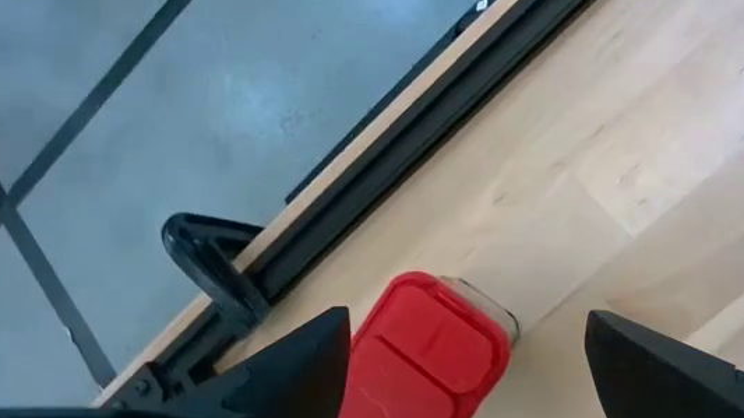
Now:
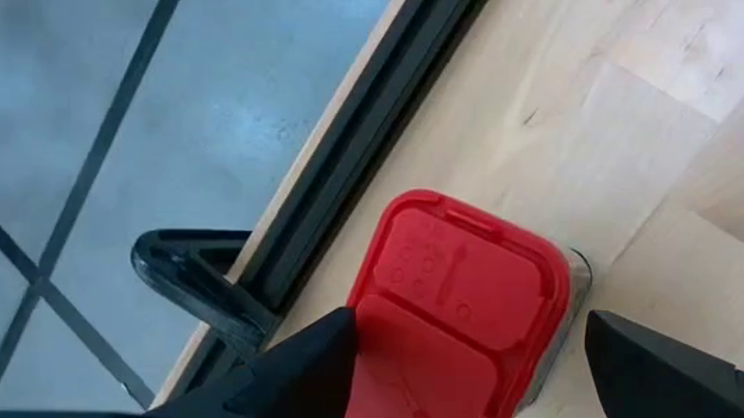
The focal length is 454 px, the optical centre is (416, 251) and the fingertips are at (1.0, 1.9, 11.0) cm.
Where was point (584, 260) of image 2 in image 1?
[514, 321]
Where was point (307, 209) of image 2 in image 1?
[316, 225]
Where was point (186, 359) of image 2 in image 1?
[182, 325]
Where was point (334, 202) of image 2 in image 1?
[337, 226]
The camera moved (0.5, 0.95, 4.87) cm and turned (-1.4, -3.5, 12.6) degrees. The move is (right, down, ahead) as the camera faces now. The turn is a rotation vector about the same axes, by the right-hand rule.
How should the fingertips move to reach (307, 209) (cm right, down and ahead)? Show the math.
In image 1: (316, 225)
Lens distortion: small
Without the rotation = (316, 225) rotated by (1.4, 3.5, -12.6) degrees = (340, 234)
Disparity in x = 340 - 307 = 33 px
Pixels from centre = 340 - 416 = -76 px
Depth = (focal length * move right - pixels from centre * move ahead) / disparity = (454 * 0.5 - (-76) * 4.87) / 33 = (227 - (-370.12)) / 33 = 597.12 / 33 = 18.1 cm
Right of the camera = (x - centre x) * depth / focal length = (307 - 416) * 18.1 / 454 = -4.3 cm
Down from the camera = (y - centre y) * depth / focal length = (209 - 251) * 18.1 / 454 = -1.7 cm
From the fingertips = (right, down, depth) - fingertips = (-4.3, -1.7, 18.1) - (1.0, 1.9, 11.0) = (-5.3, -3.6, 7.1) cm
Is that point where the fingertips would close? no
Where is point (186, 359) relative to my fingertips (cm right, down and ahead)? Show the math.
In image 1: (182, 325)
Lens distortion: small
Without the rotation = (182, 325) rotated by (1.4, 3.5, -12.6) degrees = (237, 356)
Disparity in x = 237 - 186 = 51 px
Pixels from centre = 237 - 416 = -179 px
Depth = (focal length * move right - pixels from centre * move ahead) / disparity = (454 * 0.5 - (-179) * 4.87) / 51 = (227 - (-871.73)) / 51 = 1098.73 / 51 = 21.5 cm
Right of the camera = (x - centre x) * depth / focal length = (186 - 416) * 21.5 / 454 = -10.9 cm
Down from the camera = (y - centre y) * depth / focal length = (359 - 251) * 21.5 / 454 = 5.1 cm
From the fingertips = (right, down, depth) - fingertips = (-10.9, 5.1, 21.5) - (1.0, 1.9, 11.0) = (-11.9, 3.2, 10.5) cm
Is that point where the fingertips would close? no
